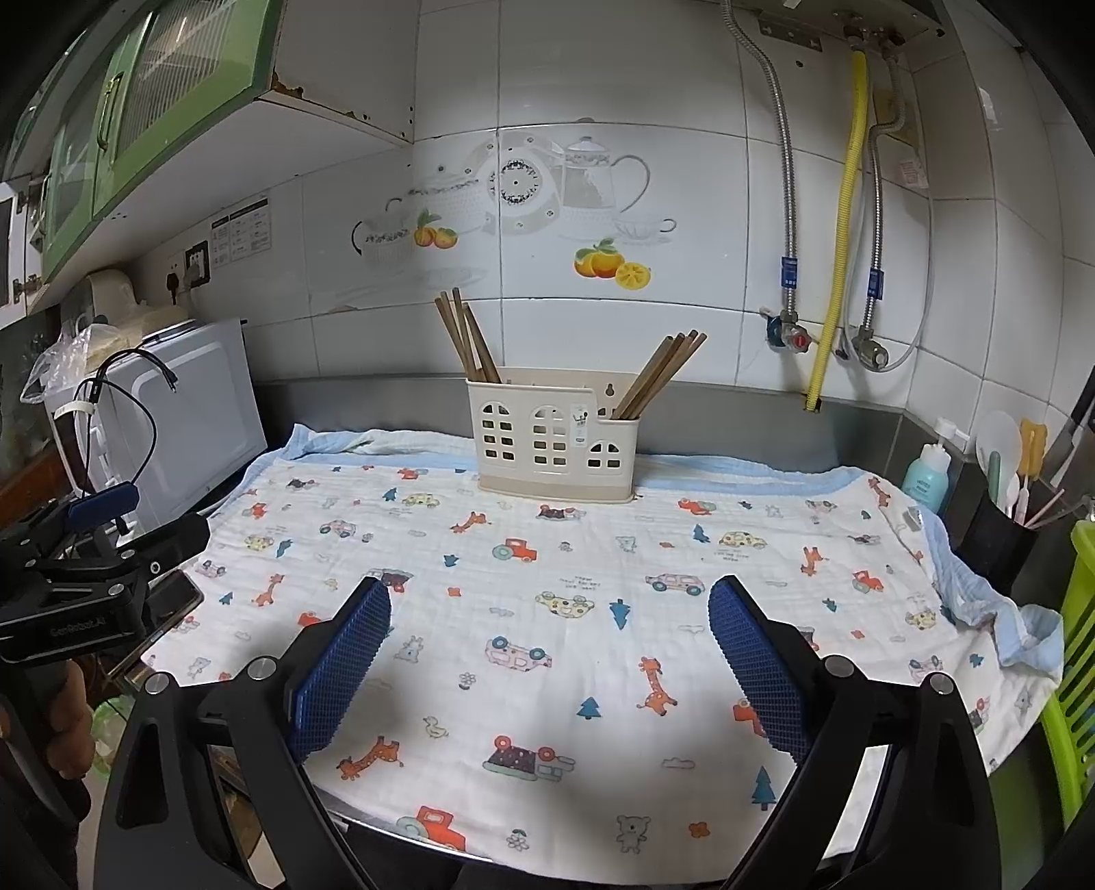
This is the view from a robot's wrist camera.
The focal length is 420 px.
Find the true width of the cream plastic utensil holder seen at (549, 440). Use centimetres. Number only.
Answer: 19
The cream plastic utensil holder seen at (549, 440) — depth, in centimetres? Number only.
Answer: 47
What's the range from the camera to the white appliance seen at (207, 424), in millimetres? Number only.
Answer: 482
